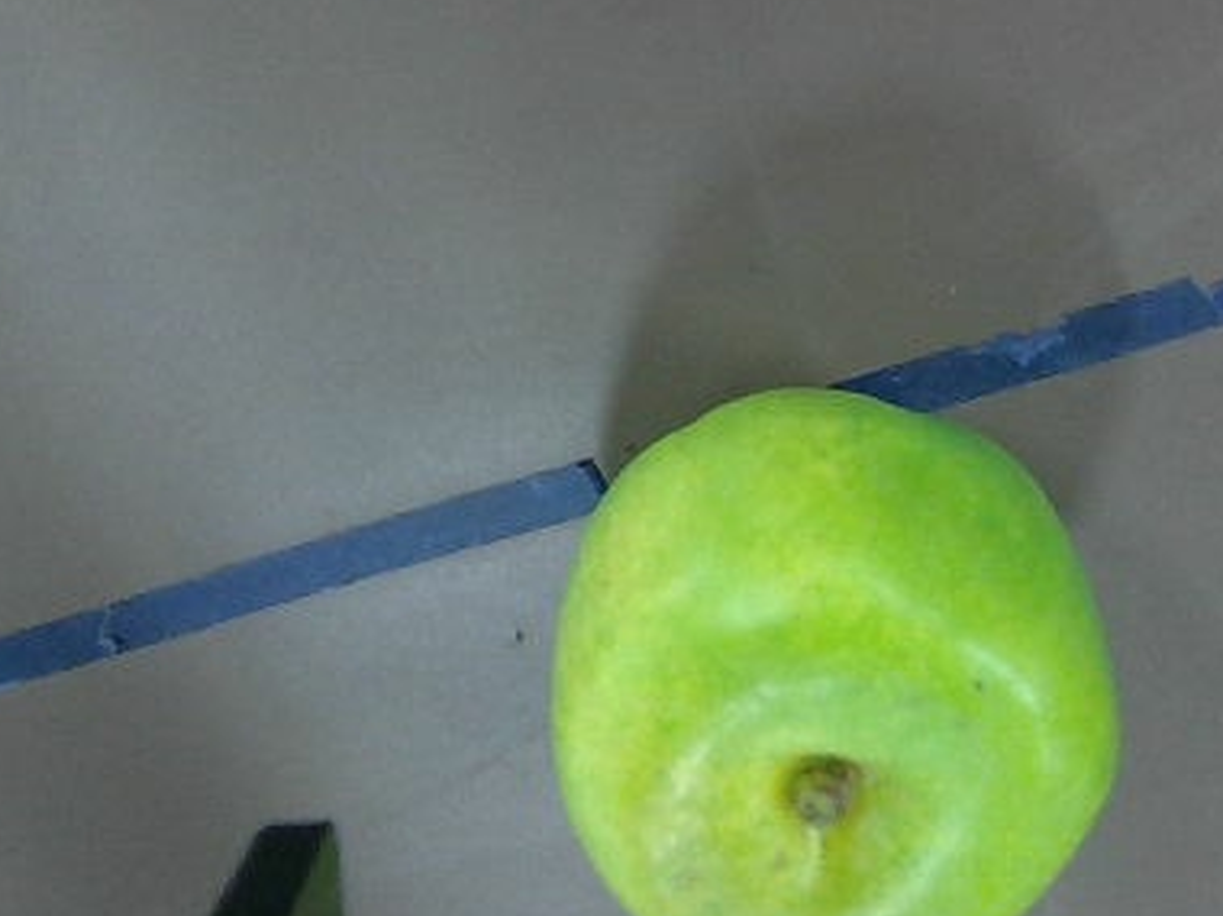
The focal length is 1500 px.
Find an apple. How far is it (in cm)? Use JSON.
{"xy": [834, 695], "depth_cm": 18.4}
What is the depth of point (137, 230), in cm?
23.2
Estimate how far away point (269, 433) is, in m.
0.245
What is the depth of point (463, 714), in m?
0.267
